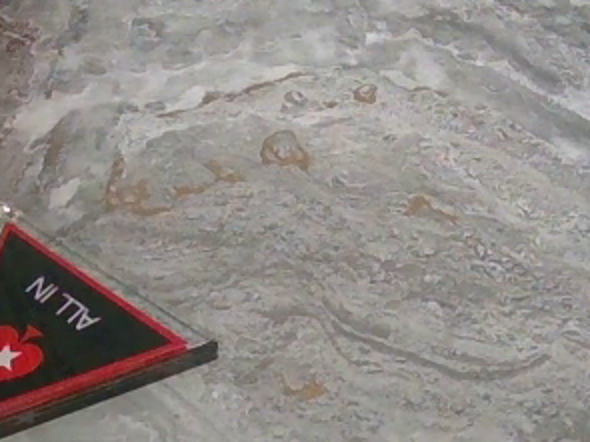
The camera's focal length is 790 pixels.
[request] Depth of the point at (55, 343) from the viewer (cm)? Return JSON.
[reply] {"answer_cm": 17}
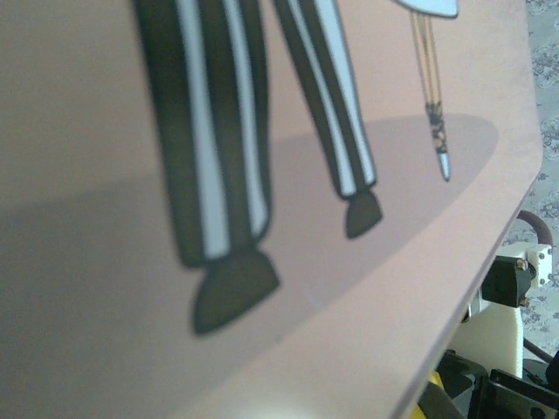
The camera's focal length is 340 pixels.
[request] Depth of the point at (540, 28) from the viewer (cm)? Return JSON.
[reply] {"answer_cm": 54}
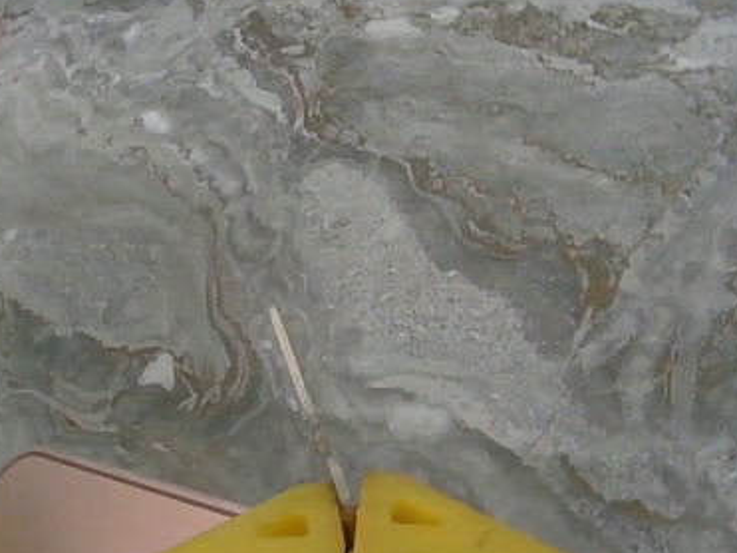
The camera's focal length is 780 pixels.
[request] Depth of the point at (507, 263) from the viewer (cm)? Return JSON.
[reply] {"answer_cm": 31}
